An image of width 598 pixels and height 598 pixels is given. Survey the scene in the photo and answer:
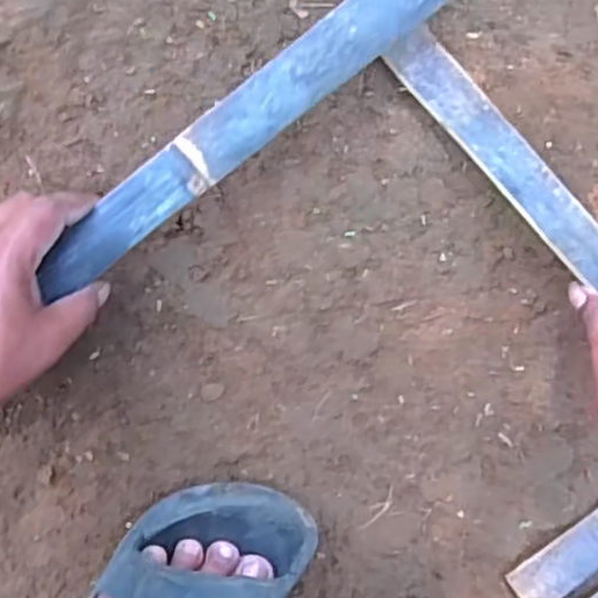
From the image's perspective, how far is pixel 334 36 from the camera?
424mm

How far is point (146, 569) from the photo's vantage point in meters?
0.490

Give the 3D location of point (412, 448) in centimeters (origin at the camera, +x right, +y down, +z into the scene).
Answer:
(8.0, 10.6, 54.3)

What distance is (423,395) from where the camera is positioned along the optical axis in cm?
53.5

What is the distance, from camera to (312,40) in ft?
1.395

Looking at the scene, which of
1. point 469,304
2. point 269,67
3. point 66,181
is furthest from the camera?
point 469,304

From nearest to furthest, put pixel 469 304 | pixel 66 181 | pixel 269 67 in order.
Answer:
pixel 269 67, pixel 66 181, pixel 469 304

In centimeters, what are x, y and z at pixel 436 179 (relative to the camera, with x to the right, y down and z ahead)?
(9.2, -8.1, 50.0)

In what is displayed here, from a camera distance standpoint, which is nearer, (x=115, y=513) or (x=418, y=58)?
(x=418, y=58)

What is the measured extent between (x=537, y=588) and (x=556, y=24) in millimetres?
395

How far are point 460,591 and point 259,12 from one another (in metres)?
0.436

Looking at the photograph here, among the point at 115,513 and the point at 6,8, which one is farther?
the point at 115,513

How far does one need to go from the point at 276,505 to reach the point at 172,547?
0.080m

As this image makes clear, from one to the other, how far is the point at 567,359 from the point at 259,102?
0.937 ft

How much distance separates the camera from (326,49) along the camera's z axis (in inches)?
16.75

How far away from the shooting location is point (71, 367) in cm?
50.7

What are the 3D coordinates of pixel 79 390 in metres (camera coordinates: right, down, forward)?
(-0.152, 0.063, 0.509)

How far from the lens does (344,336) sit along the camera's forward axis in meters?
0.517

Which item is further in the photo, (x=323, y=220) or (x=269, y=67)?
(x=323, y=220)

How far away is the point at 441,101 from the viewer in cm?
46.7

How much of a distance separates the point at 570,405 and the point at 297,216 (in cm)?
24.0

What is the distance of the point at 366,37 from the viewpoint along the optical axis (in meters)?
0.426

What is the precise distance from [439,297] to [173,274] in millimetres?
183
